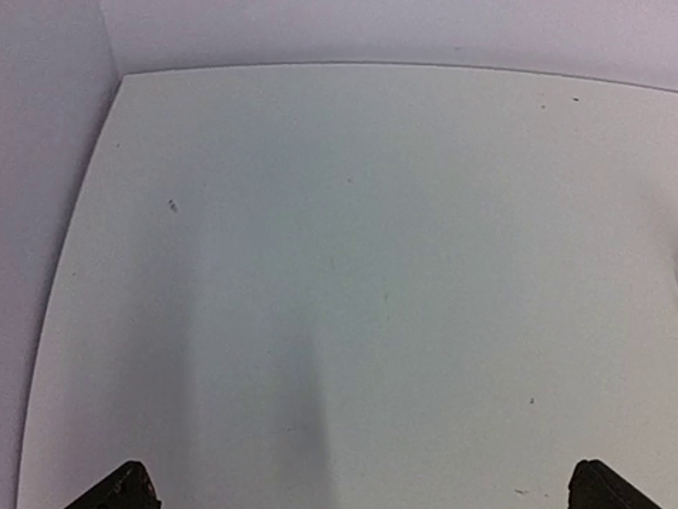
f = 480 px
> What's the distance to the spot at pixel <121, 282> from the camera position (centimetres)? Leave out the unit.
33.4
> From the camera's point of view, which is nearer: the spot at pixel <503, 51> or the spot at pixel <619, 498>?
spot at pixel <619, 498>
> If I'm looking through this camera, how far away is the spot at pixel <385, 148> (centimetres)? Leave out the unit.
42.1
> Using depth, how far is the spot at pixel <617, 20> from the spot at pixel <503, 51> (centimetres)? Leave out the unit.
15.5
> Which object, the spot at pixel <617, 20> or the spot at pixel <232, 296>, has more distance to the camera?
spot at pixel <617, 20>
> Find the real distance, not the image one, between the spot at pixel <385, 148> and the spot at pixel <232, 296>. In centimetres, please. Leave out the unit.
19.1
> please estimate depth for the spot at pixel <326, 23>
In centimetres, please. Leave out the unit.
47.3
